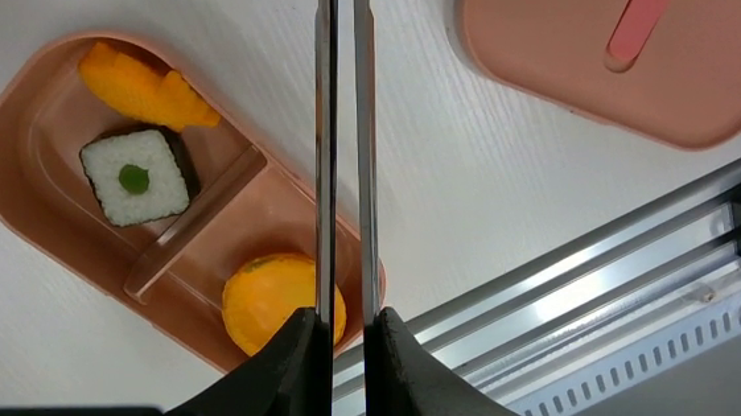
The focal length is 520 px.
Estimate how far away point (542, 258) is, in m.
0.318
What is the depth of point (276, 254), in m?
0.264
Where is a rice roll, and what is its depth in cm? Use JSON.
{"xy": [140, 172], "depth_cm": 23.2}
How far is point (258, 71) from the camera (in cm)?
24.7
